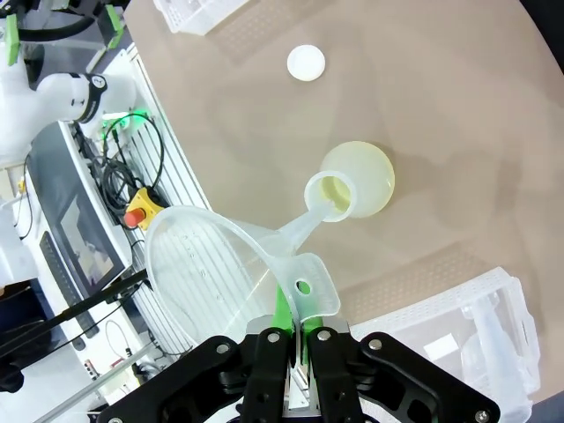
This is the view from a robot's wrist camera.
**Question:** From the camera's point of view, is the point at 96,282 or the point at 62,380 farther away?
**Answer:** the point at 62,380

**Question:** From the camera's point of view, is the point at 483,211 or the point at 278,173 farther away?
**Answer:** the point at 278,173

**Question:** From the camera's point of view, is the point at 173,37 or the point at 92,199 farther away?
**Answer:** the point at 92,199

**Question:** Range to the point at 152,13?
**Answer:** around 50.2 centimeters

**Question:** how far the point at 483,211 from the point at 92,199
**Answer:** around 90.6 centimeters

**Question:** How far is the point at 278,173 from the point at 62,380?
**Answer:** around 254.9 centimeters

**Question:** The point at 173,37 from the point at 152,13, distance?
**Answer:** around 9.1 centimeters

